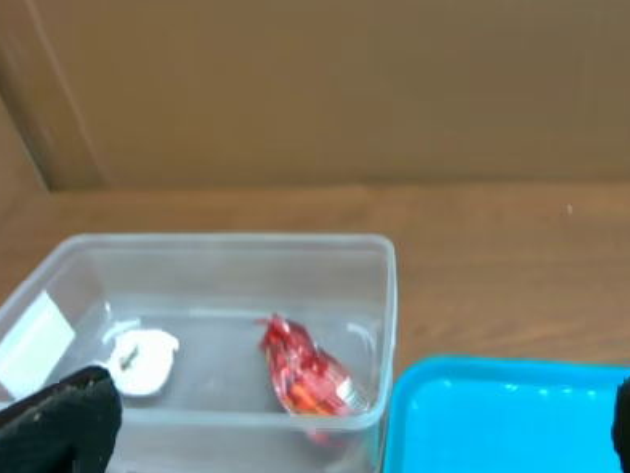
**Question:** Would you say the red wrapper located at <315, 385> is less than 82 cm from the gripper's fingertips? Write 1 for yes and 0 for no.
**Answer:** 1

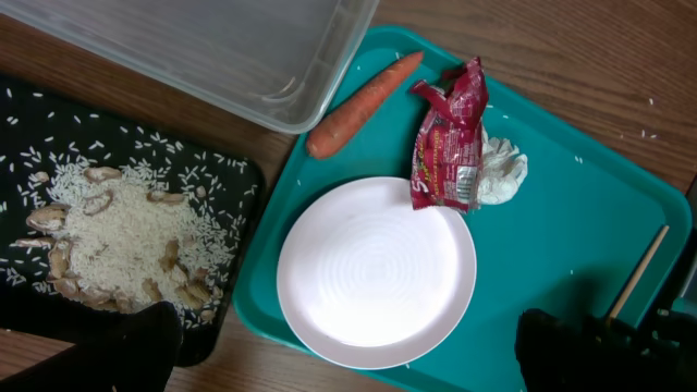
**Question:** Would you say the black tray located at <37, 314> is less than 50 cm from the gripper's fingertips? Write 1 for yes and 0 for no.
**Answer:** 1

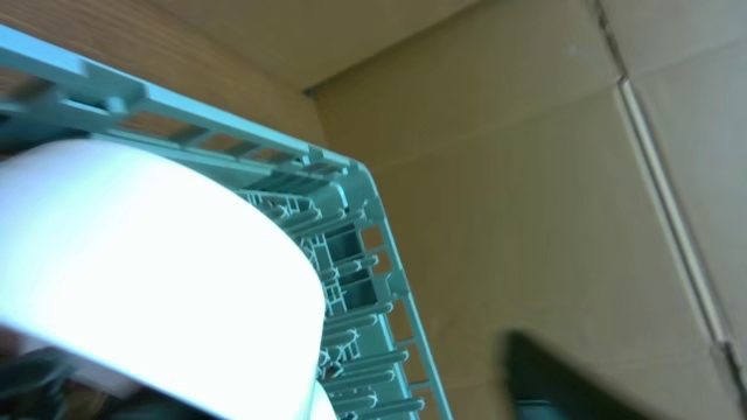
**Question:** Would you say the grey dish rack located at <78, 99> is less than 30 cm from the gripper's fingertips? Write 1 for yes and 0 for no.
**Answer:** 1

